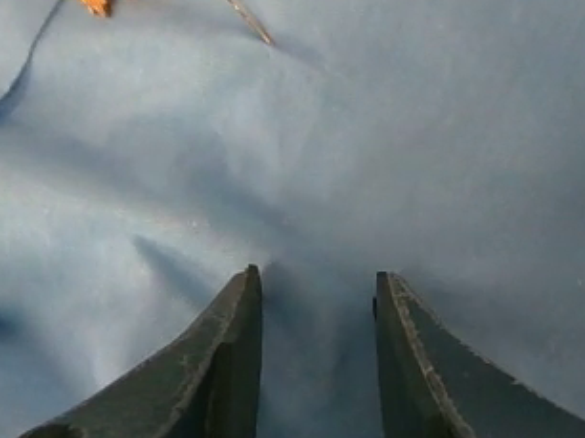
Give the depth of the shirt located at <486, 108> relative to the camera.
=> 13.6cm
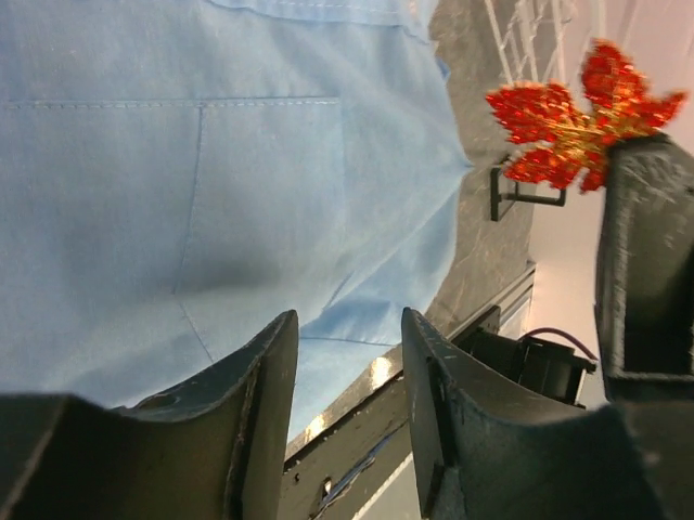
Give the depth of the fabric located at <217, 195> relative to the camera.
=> 17.0cm
